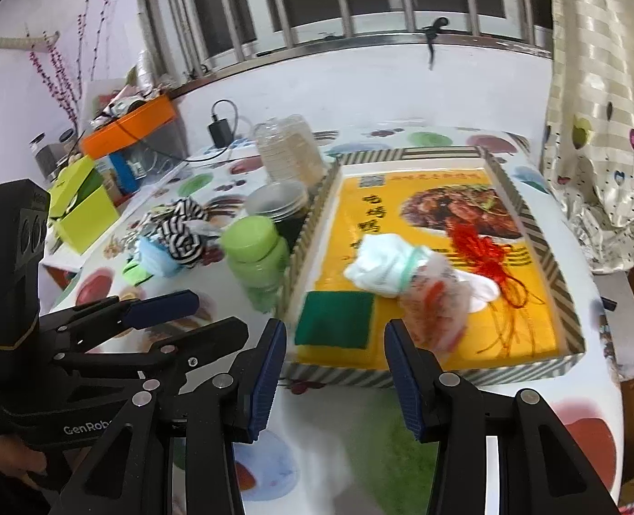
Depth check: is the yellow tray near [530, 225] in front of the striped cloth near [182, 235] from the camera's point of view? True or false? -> True.
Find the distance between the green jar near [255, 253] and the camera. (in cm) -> 24 centimeters or so.
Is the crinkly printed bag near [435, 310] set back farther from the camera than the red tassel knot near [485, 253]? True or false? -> False.
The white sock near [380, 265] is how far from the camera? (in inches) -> 8 inches from the camera.
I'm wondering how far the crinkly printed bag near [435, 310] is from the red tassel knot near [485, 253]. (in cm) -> Somewhere around 11 centimeters.
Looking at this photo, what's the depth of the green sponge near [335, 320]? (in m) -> Close to 0.19 meters.
